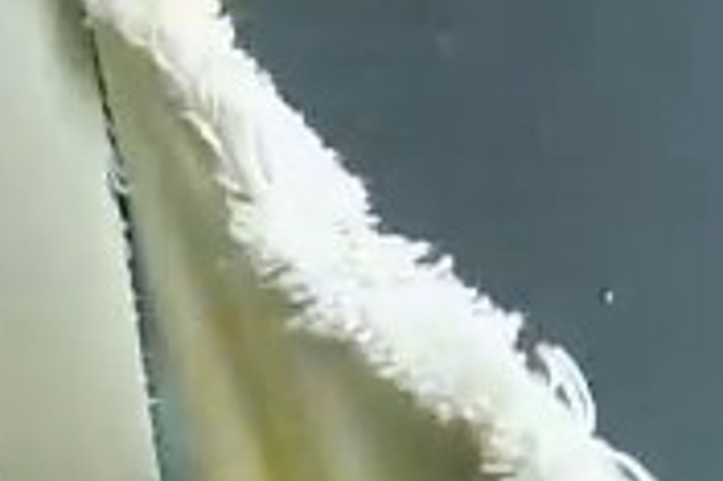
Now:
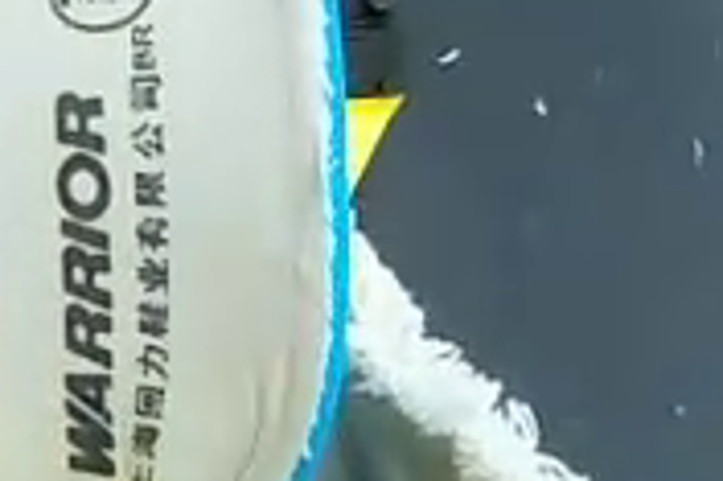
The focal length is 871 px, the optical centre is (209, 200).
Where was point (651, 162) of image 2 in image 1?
out of view
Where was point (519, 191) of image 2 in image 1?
out of view
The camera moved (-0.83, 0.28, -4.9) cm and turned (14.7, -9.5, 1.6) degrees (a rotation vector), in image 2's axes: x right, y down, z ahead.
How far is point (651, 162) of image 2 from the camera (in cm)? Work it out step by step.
In image 1: out of view, so can't triangulate
Estimated depth ≈ 20.4 cm
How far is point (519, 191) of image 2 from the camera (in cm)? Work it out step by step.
In image 1: out of view, so can't triangulate
Estimated depth ≈ 19.8 cm
